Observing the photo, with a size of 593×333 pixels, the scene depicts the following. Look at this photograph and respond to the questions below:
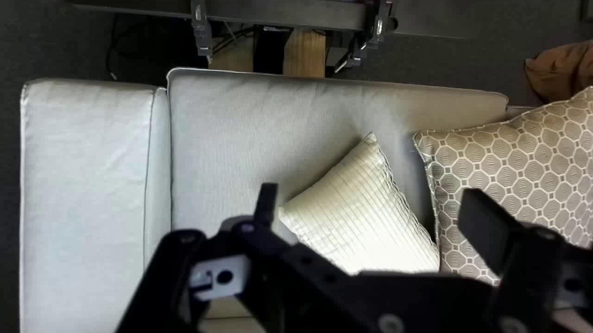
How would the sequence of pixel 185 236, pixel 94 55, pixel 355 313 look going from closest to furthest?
1. pixel 355 313
2. pixel 185 236
3. pixel 94 55

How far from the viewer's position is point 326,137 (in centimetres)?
82.8

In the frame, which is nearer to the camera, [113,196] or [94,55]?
[113,196]

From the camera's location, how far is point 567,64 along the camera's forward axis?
4.042 ft

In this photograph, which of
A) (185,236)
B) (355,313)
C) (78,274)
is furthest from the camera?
(78,274)

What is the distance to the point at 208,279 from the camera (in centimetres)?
11.3

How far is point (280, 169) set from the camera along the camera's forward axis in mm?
814

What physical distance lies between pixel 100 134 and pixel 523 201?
93.5 cm

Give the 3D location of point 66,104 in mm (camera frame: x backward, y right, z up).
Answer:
(-685, -469, 127)

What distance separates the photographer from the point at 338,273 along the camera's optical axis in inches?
3.47

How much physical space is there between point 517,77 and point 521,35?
168mm

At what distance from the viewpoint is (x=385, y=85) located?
871 millimetres

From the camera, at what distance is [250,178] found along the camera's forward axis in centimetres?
80.6

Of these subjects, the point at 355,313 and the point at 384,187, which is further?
the point at 384,187

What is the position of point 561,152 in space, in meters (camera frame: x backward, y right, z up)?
(-0.786, 0.606, 0.035)

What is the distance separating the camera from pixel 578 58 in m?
1.202

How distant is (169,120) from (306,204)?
0.374 m

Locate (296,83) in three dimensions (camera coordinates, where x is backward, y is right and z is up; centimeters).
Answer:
(-82.9, -0.7, 20.6)

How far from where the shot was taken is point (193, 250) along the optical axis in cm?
10.2

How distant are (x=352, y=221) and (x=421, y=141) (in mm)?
256

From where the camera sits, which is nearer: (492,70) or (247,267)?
(247,267)

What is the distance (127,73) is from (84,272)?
30.49 inches

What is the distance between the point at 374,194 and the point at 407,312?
0.705m
